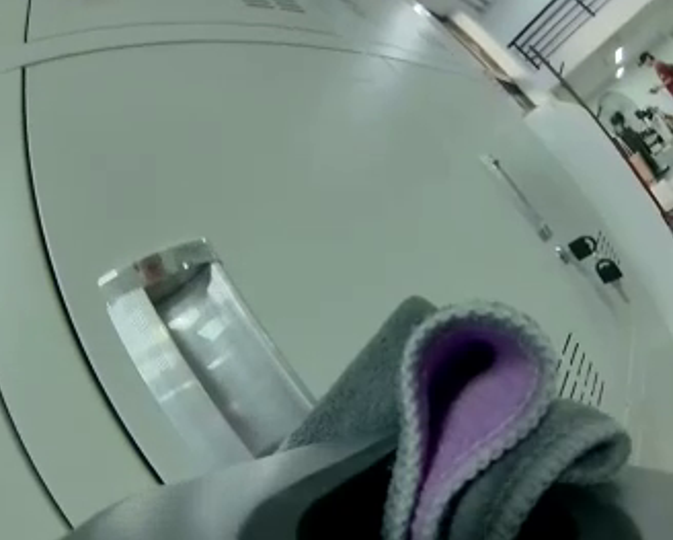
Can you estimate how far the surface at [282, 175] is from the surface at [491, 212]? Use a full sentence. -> Measured point to point, the surface at [491, 212] and the surface at [282, 175] are 164 mm apart.
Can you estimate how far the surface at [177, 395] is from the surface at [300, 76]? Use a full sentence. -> Measured point to point, the surface at [300, 76] and the surface at [177, 395] are 206 mm apart.
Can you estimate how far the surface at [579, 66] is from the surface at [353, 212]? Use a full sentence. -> Measured point to point, the surface at [353, 212] and the surface at [579, 66] are 6286 mm apart.
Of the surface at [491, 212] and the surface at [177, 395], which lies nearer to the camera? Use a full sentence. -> Of the surface at [491, 212] and the surface at [177, 395], nearest the camera position is the surface at [177, 395].
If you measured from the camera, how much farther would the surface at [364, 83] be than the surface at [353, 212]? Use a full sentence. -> The surface at [364, 83] sits deeper in the scene than the surface at [353, 212], by 78 mm.
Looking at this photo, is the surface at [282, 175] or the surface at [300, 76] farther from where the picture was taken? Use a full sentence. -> Given the surface at [282, 175] and the surface at [300, 76], the farther one from the lens is the surface at [300, 76].
